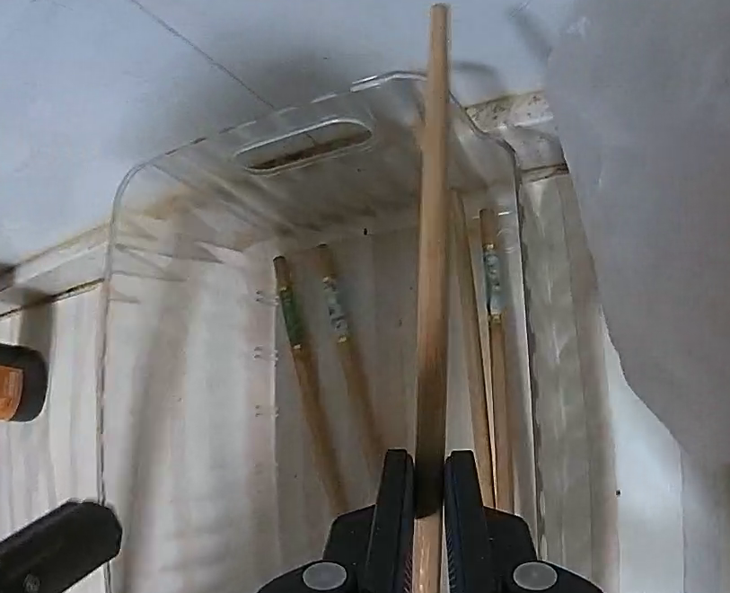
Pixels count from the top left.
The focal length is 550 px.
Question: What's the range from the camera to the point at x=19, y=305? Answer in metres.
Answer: 0.427 metres.

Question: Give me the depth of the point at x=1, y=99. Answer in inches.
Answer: 7.2 inches.

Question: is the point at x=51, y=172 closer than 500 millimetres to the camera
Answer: Yes.

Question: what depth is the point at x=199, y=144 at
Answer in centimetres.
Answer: 23.3 centimetres.

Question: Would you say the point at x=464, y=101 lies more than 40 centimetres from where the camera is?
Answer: No.

